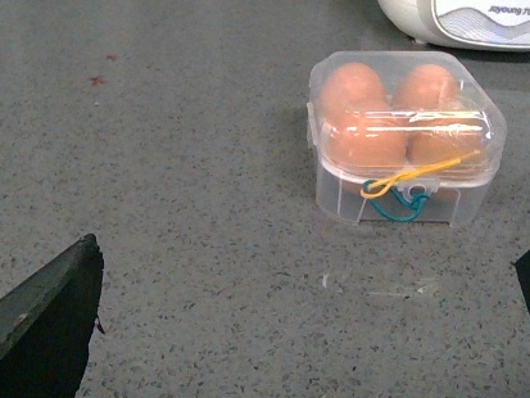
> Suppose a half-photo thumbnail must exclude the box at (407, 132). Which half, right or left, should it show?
Left.
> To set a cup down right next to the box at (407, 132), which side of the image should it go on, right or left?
Right.
